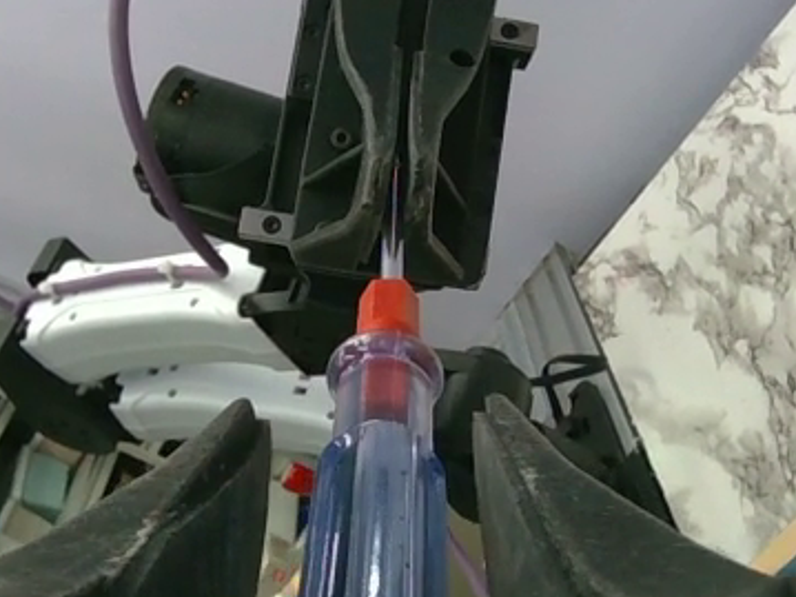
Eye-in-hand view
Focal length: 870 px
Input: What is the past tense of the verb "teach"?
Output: Taught
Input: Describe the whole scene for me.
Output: A tool with a clear blue handle and a red-orange collar sits between two dark gripper fingers in the foreground, with its thin shaft pointing at another black gripper. That second gripper is mounted near a white and black robot arm with a purple cable. A white surface with grey marbling is on the right, and a cluttered area shows at the lower left.
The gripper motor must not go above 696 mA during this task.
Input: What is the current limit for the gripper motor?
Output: 696 mA
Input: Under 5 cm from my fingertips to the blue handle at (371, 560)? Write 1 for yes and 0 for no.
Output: 1
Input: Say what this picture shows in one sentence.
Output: A robot gripper's view of a screwdriver-like tool with a see-through blue handle, with another black gripper and a white robot arm behind it.
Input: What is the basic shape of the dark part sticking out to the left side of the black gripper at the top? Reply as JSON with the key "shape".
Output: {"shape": "cylinder"}
